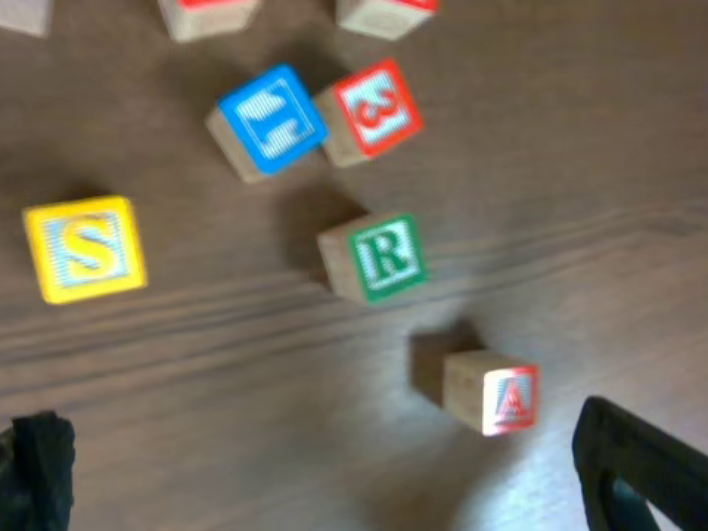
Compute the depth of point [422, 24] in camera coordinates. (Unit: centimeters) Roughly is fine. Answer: approx. 23 cm
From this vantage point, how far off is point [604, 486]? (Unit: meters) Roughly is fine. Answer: approx. 0.09 m
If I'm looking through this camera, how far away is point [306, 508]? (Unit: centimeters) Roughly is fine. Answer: approx. 22 cm
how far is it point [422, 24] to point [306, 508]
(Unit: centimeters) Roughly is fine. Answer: approx. 23 cm
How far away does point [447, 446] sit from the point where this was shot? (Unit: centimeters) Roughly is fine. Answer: approx. 25 cm
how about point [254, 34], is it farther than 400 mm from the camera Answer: no
